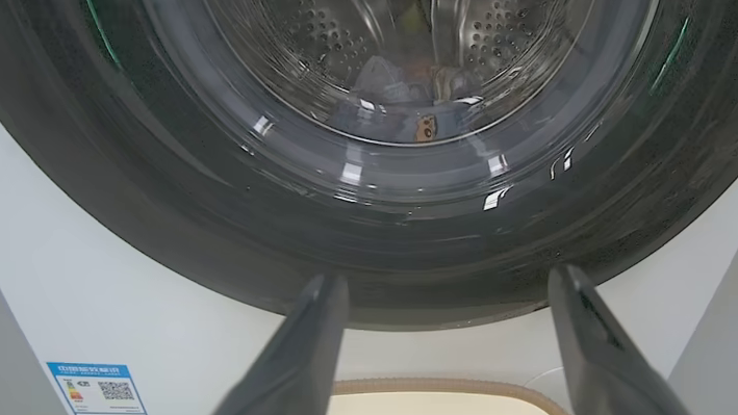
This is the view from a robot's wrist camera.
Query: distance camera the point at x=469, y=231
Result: 343 mm
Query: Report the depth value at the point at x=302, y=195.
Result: 347 mm
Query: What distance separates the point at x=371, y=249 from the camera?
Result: 349 mm
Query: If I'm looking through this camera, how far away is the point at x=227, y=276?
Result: 355 mm
